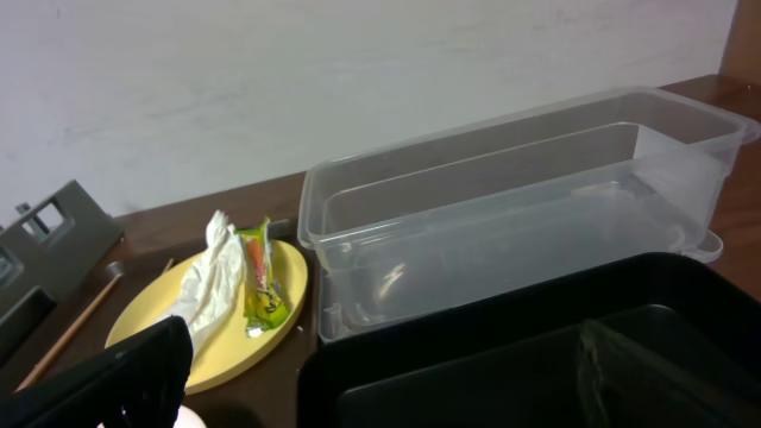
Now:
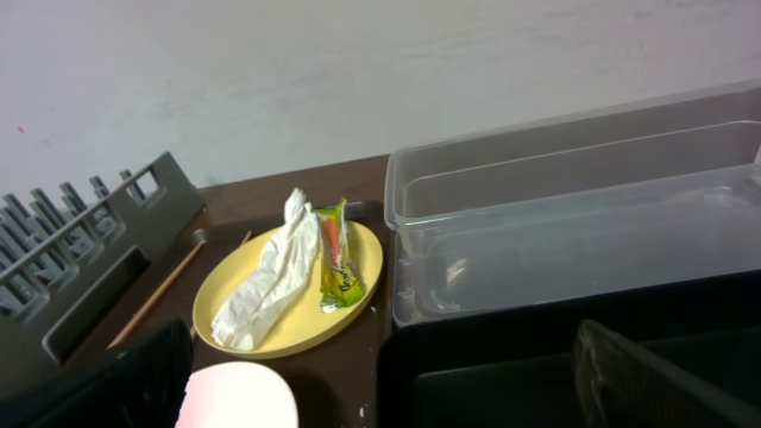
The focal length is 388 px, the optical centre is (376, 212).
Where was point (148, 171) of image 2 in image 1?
[50, 203]
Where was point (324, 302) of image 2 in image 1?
[249, 326]
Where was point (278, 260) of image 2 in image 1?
[201, 288]
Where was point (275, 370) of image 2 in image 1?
[197, 405]
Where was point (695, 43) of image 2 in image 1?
[584, 53]
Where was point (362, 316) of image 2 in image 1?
[288, 337]
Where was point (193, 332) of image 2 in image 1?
hidden
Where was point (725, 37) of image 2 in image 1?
[607, 48]
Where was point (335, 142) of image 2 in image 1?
[261, 159]
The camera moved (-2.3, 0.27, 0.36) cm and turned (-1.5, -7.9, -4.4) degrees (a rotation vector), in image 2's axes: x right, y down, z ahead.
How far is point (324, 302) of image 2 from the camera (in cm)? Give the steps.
Same point in image 1: (249, 326)
Lens distortion: small
Without the rotation = (249, 326) rotated by (1.5, 7.9, 4.4) degrees = (299, 304)
Disparity in x = 299 - 324 = -25 px
Pixels from centre = 299 - 376 = -77 px
Depth = (focal length * move right - pixels from centre * move ahead) / disparity = (388 * (-2.3) - (-77) * 0.36) / (-25) = (-892.4 - (-27.72)) / (-25) = -864.68 / (-25) = 34.6 cm
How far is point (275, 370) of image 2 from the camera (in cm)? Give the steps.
Same point in image 1: (197, 405)
Lens distortion: small
Without the rotation = (197, 405) rotated by (1.5, 7.9, 4.4) degrees = (247, 371)
Disparity in x = 247 - 275 = -28 px
Pixels from centre = 247 - 376 = -129 px
Depth = (focal length * move right - pixels from centre * move ahead) / disparity = (388 * (-2.3) - (-129) * 0.36) / (-28) = (-892.4 - (-46.44)) / (-28) = -845.96 / (-28) = 30.2 cm
